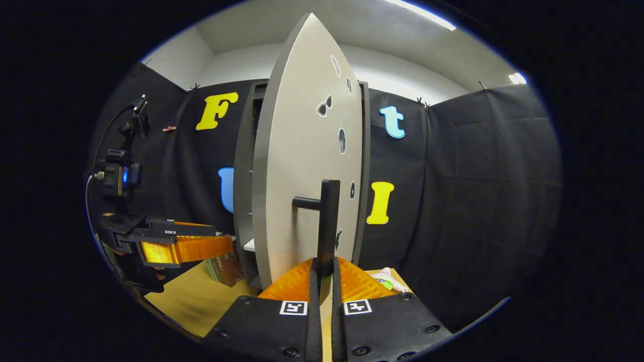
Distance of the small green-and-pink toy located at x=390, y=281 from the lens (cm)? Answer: The depth is 50.8 centimetres.
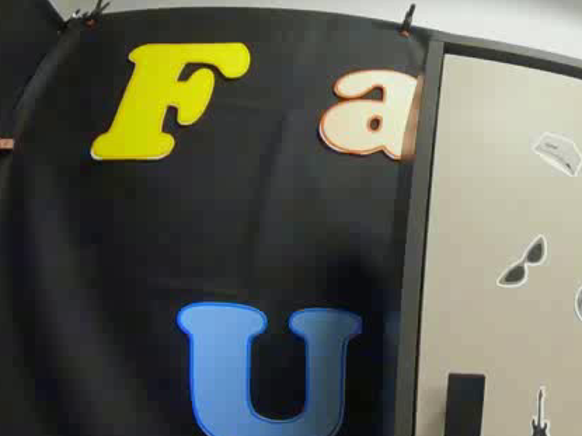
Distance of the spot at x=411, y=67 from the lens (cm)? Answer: The depth is 94.0 centimetres.
